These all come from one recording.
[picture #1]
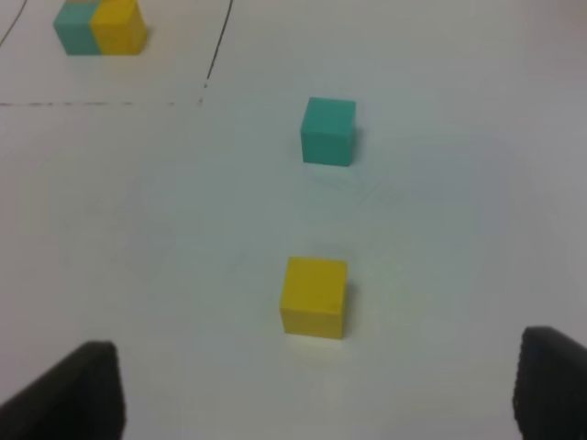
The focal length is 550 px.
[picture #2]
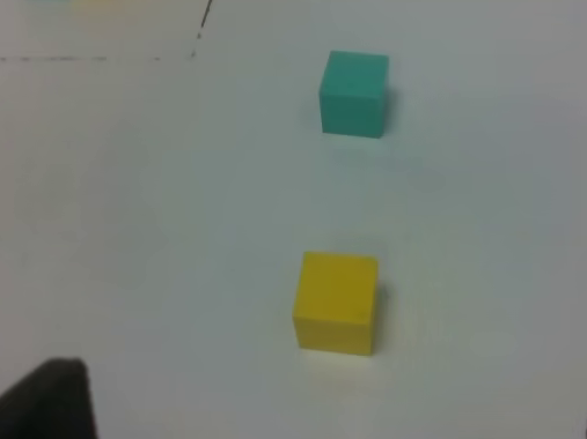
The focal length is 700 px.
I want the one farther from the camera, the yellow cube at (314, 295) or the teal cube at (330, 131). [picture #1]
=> teal cube
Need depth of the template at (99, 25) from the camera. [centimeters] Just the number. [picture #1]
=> 50.7
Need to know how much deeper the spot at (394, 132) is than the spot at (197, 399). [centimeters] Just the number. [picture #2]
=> 9.5
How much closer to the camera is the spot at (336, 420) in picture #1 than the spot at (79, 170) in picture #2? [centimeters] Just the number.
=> 12.4
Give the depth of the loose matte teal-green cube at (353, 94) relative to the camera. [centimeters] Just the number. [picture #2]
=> 40.4
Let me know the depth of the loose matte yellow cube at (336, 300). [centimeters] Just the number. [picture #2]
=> 32.0
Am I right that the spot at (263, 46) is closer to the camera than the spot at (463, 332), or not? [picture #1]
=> no
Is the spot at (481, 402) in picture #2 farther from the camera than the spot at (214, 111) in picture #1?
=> no
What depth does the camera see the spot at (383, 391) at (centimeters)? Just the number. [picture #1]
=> 31.9
